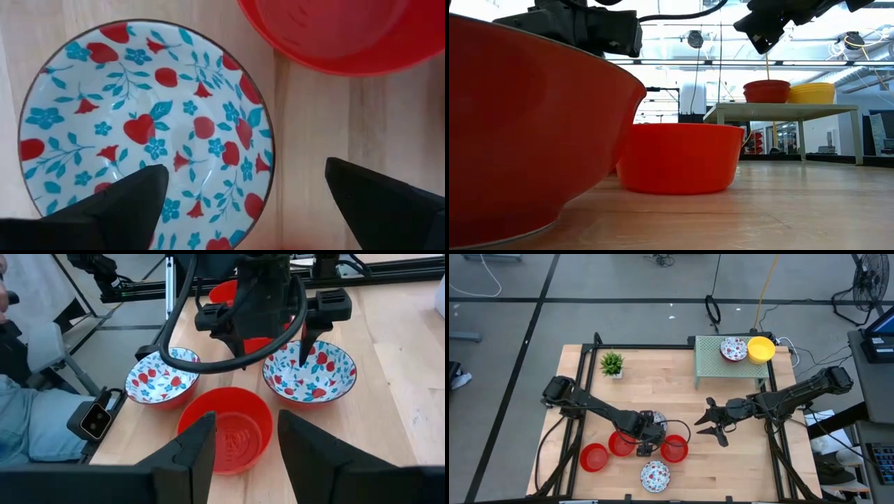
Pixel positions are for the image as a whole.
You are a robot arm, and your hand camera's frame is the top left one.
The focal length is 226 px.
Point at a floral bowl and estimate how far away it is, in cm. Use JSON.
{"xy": [142, 135], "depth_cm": 14.6}
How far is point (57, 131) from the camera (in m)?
0.116
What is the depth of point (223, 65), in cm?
9.7
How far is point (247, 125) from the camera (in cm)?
11.0
